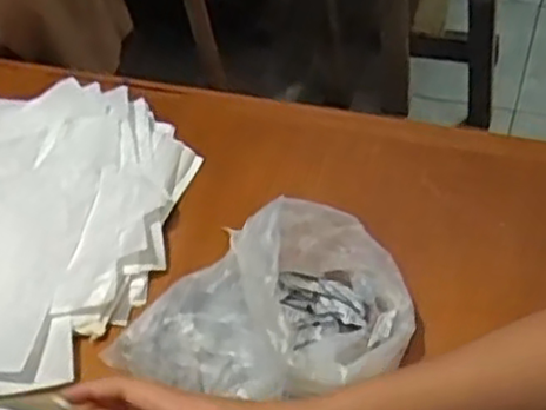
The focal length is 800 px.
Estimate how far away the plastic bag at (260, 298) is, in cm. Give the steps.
Opposite edges: (106, 349), (408, 349)
Actual size: about 23.5 cm
Apparent size = 408 - 106 = 302 px
Distance = focal length * actual size / apparent size = 800 * 23.5 / 302 = 62.3 cm
